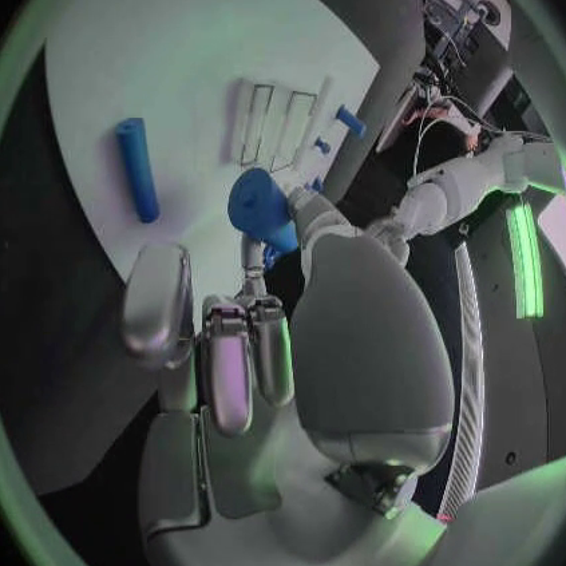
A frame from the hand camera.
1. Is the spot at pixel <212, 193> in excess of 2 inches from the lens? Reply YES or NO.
YES
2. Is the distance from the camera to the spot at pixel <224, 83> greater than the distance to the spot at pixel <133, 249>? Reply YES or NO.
NO
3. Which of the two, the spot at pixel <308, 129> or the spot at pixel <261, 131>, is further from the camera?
spot at pixel <308, 129>
